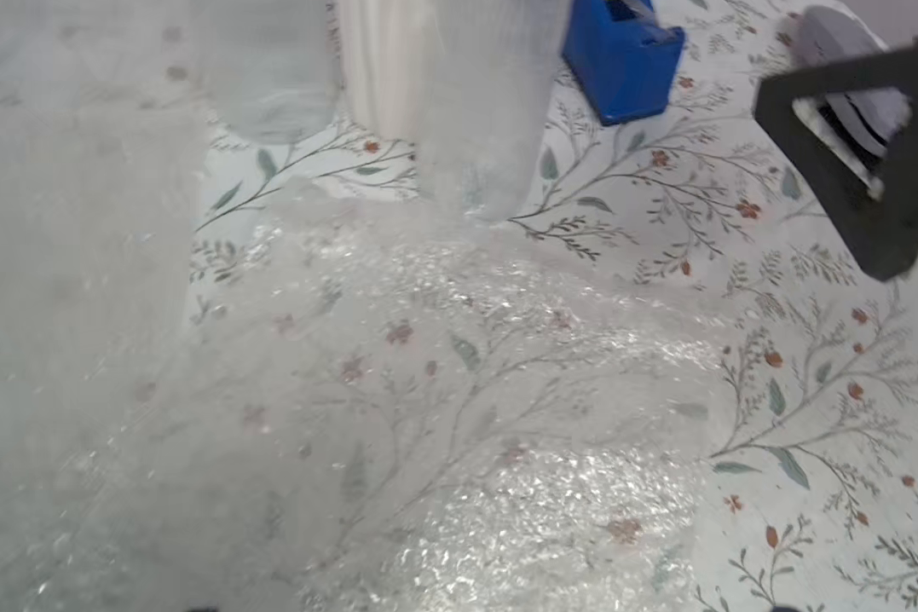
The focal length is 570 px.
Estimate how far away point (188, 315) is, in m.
0.334
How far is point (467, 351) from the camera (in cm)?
34.7
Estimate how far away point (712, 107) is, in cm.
46.7
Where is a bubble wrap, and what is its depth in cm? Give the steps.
Location: (404, 470)
Edges: (95, 494), (688, 553)
Size in the image = sqrt((688 - 95)^2 + (553 - 494)^2) = 596 px
Physical size: about 30.8 cm
Depth = focal length * physical size / size in the image = 570 * 30.8 / 596 = 29.5 cm
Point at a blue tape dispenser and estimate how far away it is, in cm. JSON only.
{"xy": [620, 51], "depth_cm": 40.9}
